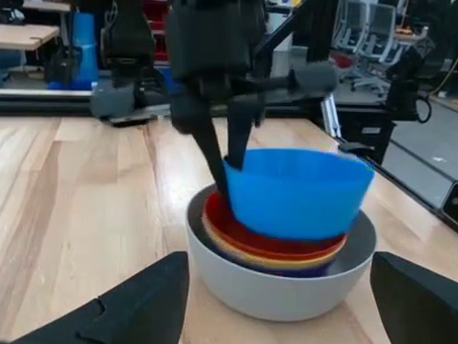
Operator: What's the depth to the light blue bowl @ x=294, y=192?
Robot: 0.239 m
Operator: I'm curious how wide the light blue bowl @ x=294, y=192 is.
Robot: 0.096 m
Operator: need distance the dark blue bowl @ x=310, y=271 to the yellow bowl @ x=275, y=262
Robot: 0.028 m
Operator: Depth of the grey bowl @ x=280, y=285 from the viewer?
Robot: 0.253 m
